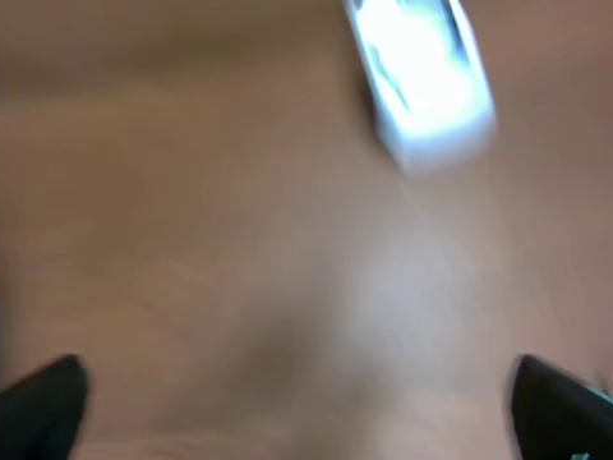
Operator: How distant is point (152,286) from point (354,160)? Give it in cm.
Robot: 24.9 centimeters
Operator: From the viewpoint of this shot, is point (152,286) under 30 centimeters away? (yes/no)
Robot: no
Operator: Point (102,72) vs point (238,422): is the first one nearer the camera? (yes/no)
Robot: no
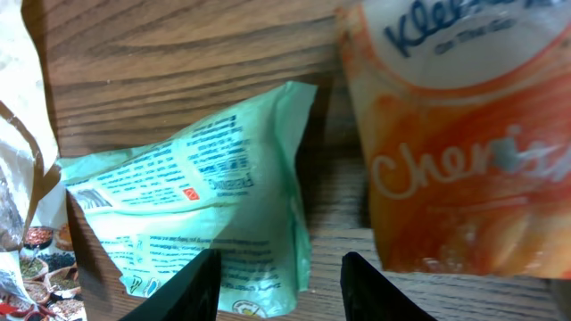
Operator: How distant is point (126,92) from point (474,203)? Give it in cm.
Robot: 13.6 centimeters
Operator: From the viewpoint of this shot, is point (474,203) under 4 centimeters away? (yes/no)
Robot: no
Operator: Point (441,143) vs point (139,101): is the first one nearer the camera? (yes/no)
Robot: yes
